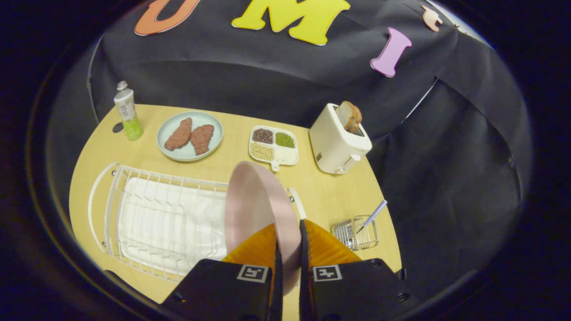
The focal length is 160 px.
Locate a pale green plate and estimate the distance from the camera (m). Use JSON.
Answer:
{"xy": [189, 136], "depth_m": 0.440}

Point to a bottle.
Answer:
(128,110)

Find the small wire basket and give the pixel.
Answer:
[355, 233]

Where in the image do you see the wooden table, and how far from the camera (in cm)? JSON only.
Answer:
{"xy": [329, 194], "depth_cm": 49.1}

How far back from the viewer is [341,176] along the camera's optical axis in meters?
0.560

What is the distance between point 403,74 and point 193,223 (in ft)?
3.471

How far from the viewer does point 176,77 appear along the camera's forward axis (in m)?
0.439

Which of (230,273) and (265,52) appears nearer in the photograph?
(230,273)

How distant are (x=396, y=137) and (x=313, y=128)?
26.25 inches

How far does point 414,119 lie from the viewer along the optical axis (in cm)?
72.4

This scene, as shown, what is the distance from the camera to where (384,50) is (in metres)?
0.435

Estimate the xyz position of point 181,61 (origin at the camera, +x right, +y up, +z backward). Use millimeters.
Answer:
(-393, 416, -390)

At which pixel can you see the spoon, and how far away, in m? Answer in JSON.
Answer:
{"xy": [373, 215], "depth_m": 0.325}

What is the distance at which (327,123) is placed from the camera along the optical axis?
0.494 metres

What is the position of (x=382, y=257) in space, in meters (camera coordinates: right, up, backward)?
(0.322, -0.380, -0.377)

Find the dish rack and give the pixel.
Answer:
[158,221]

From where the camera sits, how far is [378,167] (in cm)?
98.4

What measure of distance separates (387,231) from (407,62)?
0.884 meters

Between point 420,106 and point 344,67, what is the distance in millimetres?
591

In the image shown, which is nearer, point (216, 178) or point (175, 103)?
point (216, 178)

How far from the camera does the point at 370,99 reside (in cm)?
68.1

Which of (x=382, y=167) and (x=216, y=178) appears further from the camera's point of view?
(x=382, y=167)

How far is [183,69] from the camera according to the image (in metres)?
0.425
